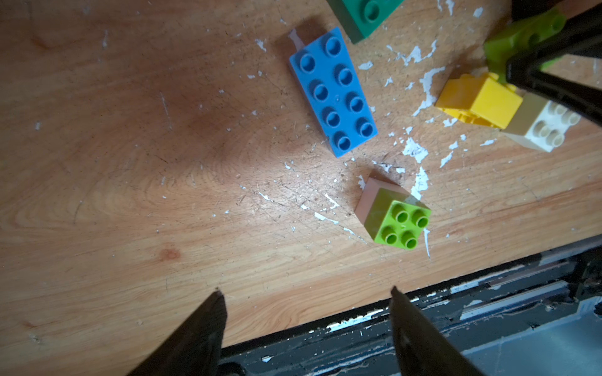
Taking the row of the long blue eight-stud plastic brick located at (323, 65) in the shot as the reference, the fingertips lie below it.
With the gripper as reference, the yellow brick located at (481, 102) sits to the right.
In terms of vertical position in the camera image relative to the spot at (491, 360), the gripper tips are further up.
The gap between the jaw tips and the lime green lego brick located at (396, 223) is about 0.08 m.
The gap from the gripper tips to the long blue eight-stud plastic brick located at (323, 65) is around 0.12 m.
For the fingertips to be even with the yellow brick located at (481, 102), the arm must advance 0.07 m.
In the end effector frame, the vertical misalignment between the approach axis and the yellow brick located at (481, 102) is 0.07 m up.
